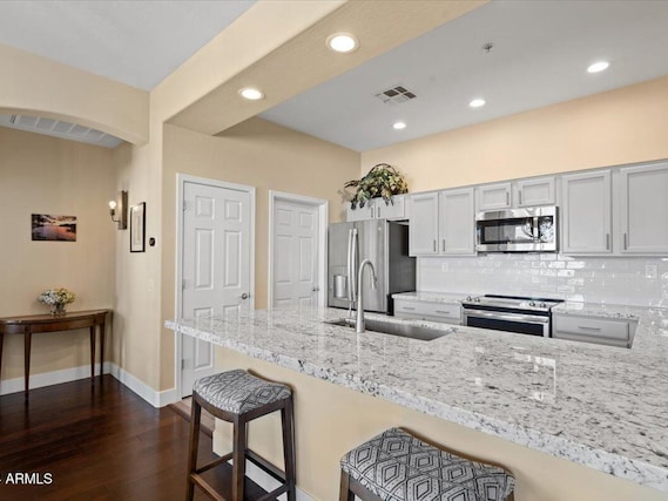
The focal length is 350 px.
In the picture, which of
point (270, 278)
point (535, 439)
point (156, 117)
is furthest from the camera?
point (270, 278)

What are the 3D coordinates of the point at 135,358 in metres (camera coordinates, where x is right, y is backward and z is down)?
(-2.04, -3.67, 1.11)

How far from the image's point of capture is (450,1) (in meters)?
1.67

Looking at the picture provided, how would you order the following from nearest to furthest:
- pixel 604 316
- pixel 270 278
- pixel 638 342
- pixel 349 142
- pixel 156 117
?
pixel 638 342, pixel 604 316, pixel 156 117, pixel 270 278, pixel 349 142

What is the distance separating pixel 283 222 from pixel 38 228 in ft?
8.63

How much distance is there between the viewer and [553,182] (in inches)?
131

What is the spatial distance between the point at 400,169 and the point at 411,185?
290 mm

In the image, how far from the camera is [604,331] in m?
2.80

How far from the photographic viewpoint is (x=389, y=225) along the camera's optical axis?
4.25m

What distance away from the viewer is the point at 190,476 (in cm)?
184

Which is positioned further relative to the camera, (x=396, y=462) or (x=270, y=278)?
(x=270, y=278)

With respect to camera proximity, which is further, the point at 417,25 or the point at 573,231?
the point at 573,231

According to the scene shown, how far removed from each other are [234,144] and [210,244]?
3.67 feet

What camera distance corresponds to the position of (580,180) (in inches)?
125

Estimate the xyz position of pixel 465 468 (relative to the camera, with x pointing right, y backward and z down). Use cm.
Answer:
(40, -106, 66)

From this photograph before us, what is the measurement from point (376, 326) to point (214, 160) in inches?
99.8

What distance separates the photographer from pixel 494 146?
400 centimetres

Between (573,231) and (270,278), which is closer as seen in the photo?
(573,231)

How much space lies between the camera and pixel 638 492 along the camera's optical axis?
2.94 feet

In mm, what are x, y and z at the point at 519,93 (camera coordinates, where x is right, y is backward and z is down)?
(1780, -3327, -1509)

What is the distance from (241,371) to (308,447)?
0.54 meters

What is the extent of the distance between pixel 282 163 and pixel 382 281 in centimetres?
186

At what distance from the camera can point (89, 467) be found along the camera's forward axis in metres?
2.33
